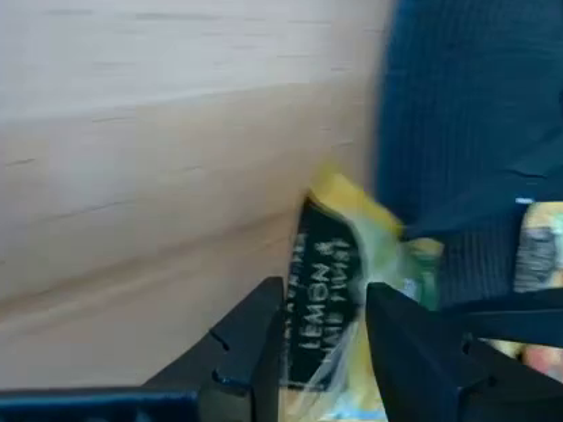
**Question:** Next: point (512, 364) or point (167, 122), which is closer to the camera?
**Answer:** Point (512, 364), by the look of it.

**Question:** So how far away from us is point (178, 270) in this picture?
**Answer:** Somewhere near 9.9 centimetres.

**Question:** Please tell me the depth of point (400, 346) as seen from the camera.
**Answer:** Looks like 8.1 centimetres.

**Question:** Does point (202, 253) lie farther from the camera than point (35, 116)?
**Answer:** yep

